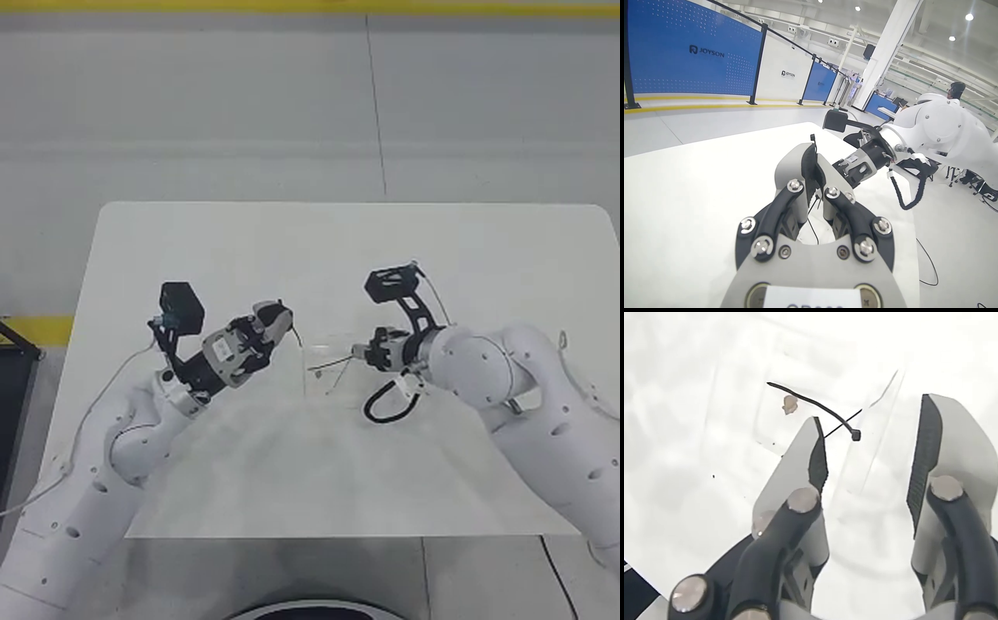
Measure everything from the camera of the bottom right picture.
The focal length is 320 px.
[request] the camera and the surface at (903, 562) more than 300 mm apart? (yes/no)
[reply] No.
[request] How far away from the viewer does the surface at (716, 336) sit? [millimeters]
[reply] 232 mm.
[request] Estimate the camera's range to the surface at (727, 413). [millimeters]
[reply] 246 mm.
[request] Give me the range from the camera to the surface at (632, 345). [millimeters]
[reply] 281 mm.
